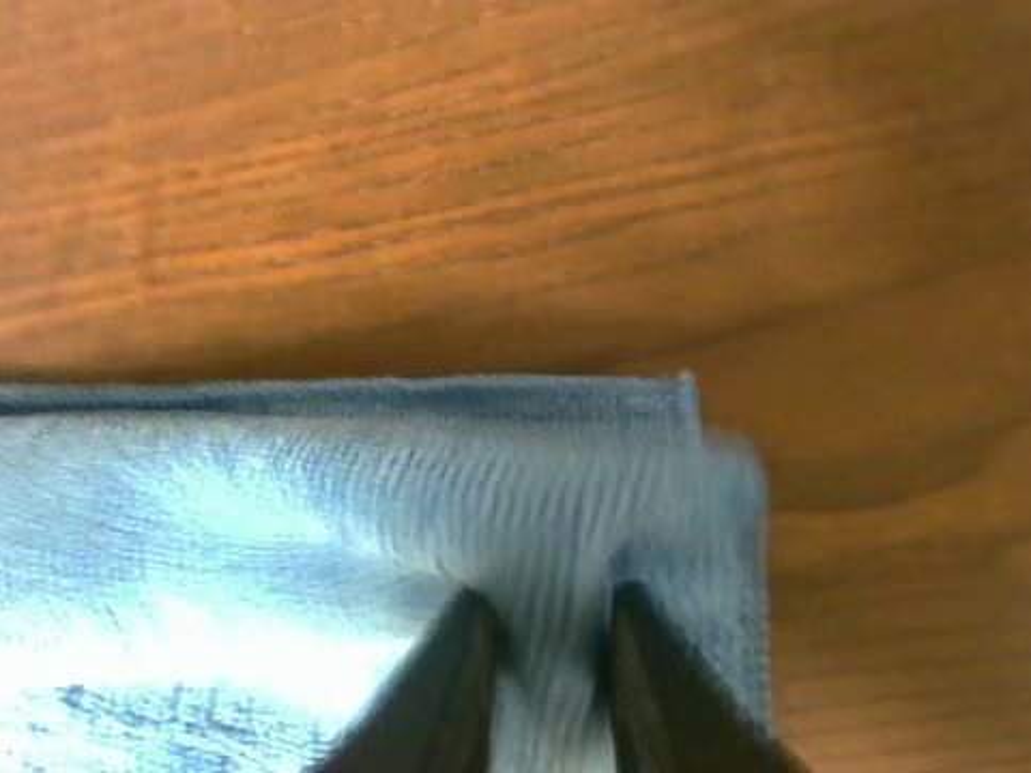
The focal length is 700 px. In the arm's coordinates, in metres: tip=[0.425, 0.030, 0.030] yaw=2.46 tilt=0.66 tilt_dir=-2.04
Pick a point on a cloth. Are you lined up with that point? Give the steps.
Cloth: at (168, 559)
Going straight down, the gripper lands at: (558, 623)
Error right in the image ≈ -0.075 m
Error up in the image ≈ 0.009 m
Image right, in the arm's axes = (cos(yaw), sin(yaw)) = (cos(2.46), sin(2.46)) = (-0.777, 0.630)
Image up, in the arm's axes = (-sin(yaw), cos(yaw)) = (-0.630, -0.777)
Move = error right × image right + error up × image up = -0.075 × (-0.777, 0.630) + 0.009 × (-0.630, -0.777) = (0.053, -0.054) m
Goal = tip + move = (0.425, 0.030) + (0.053, -0.054) = (0.478, -0.024) m
Length of the move = √(0.053² + (-0.054)²) = 0.076 m
Lined up (within 0.02 m)? 0.076 ≥ 0.02, so no
